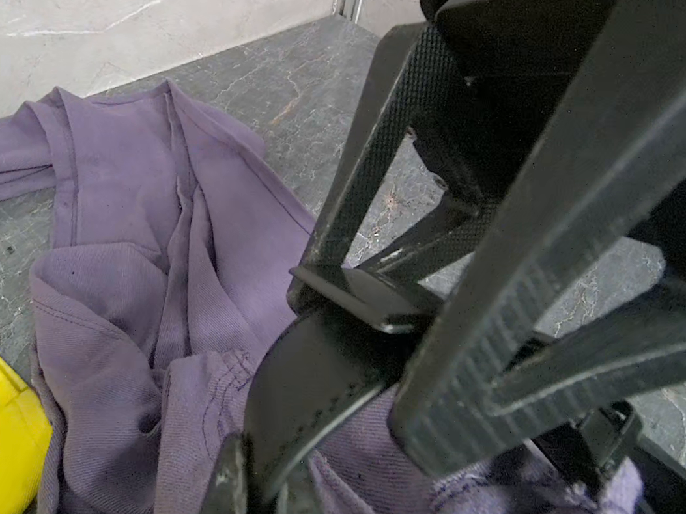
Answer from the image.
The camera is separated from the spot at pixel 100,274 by thirteen inches.
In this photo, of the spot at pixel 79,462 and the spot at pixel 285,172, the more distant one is the spot at pixel 285,172.
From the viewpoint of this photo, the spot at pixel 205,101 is twenty-one inches away.
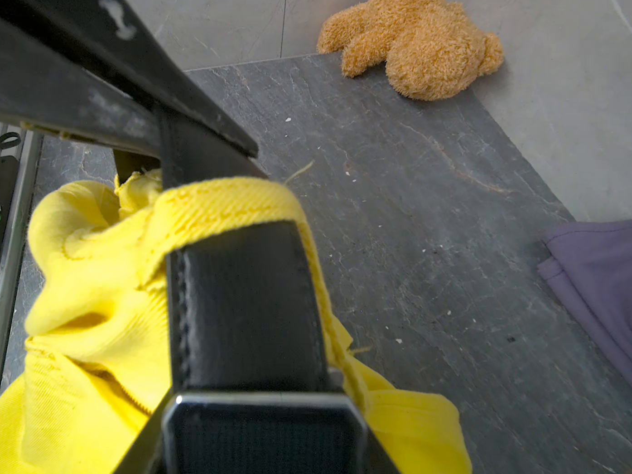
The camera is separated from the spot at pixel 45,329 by four inches.
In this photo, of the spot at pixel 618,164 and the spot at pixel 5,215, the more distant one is the spot at pixel 618,164.
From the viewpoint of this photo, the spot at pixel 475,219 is seventeen inches away.
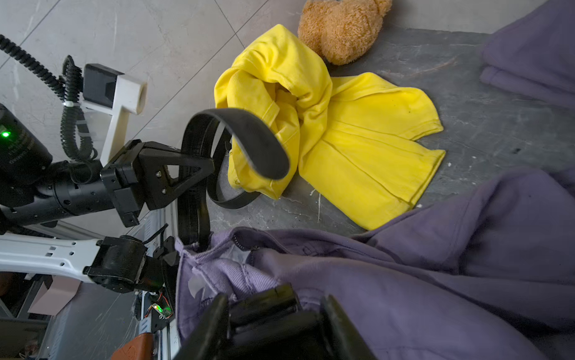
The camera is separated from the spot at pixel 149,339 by fifteen inches.
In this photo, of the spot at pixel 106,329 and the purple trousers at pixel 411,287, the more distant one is the spot at pixel 106,329.
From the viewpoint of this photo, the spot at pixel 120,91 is seven inches away.
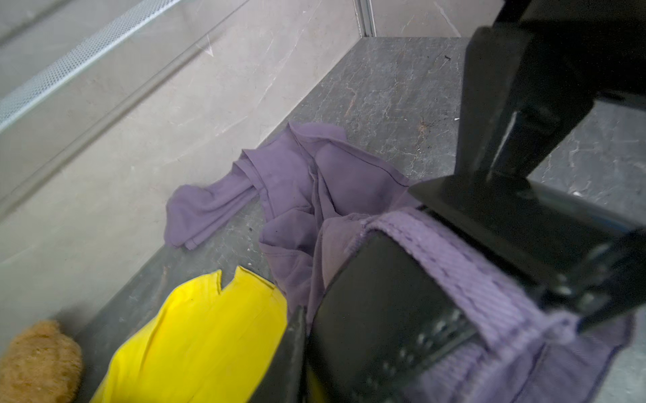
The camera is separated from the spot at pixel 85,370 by sixteen inches.
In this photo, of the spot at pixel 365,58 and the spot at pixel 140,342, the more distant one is the spot at pixel 365,58.
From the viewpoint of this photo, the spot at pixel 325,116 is twenty-one inches away.
